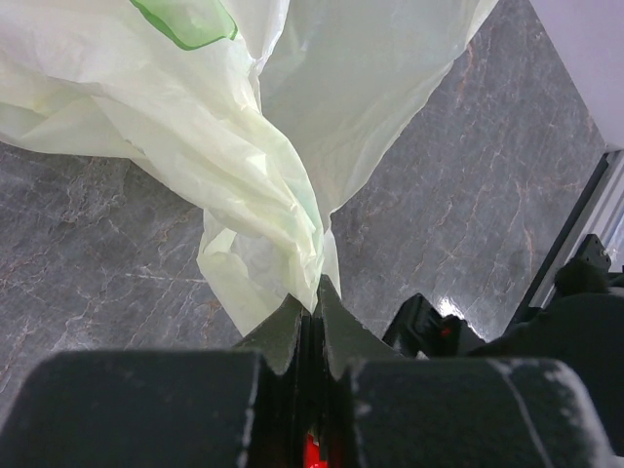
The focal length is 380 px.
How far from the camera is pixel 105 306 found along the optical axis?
0.967ft

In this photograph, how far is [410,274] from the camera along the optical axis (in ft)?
1.43

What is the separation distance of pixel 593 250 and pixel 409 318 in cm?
49.4

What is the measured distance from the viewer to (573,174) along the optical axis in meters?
0.61

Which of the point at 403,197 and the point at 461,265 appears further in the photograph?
the point at 461,265

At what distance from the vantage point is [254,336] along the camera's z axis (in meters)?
0.09

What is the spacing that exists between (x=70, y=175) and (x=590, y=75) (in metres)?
0.76

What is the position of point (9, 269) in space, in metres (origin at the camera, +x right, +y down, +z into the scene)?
(-0.219, 0.024, 0.268)

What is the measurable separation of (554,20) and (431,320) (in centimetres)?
58.7

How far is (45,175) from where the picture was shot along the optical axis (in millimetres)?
282

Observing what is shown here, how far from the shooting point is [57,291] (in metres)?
0.28

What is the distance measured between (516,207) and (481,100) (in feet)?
0.51

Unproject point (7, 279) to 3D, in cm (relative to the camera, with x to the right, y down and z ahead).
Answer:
(-22.0, 3.1, 26.7)

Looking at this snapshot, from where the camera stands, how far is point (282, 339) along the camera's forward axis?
0.09m

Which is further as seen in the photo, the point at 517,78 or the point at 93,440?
the point at 517,78

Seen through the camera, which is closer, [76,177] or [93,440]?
[93,440]

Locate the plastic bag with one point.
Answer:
(263,195)

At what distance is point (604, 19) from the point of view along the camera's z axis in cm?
56.5
